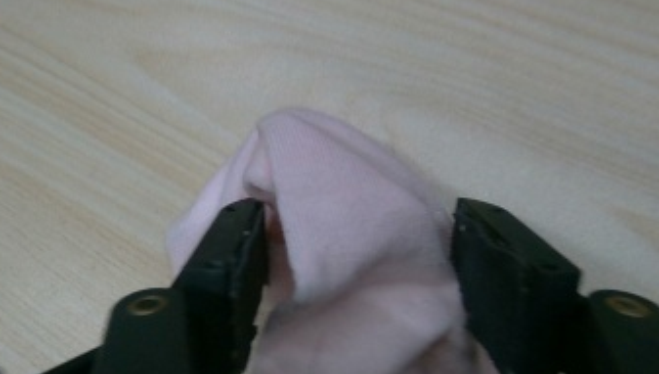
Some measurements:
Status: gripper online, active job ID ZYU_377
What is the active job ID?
The active job ID is ZYU_377.

The pink cloth located at (339, 263) further away than the spot at (528, 49)? Return a boolean.
False

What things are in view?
Pink cloth, black gripper fingers, wood-grain surface

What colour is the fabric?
The fabric is pale pink.

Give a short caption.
A piece of soft pink cloth sits between two black gripper fingers over a pale wood-grain surface.

